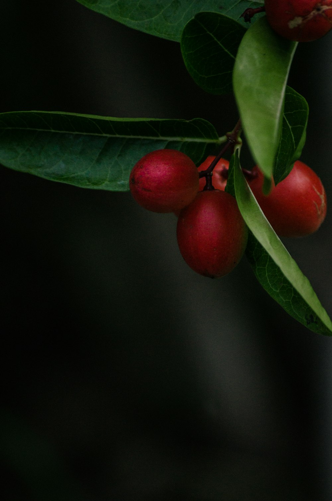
If you measured from the camera, how much farther would the partially hidden berry at column 292, row 201 be than the round red fruit at column 211, row 234 in cm? Round it.
Approx. 3 cm
Let me check the distance from the partially hidden berry at column 292, row 201 to the round red fruit at column 211, row 234. Answer in cm. Round it.
Approx. 4 cm
depth of the brown stem at column 228, row 145
Answer in cm. Round it.
Approx. 18 cm
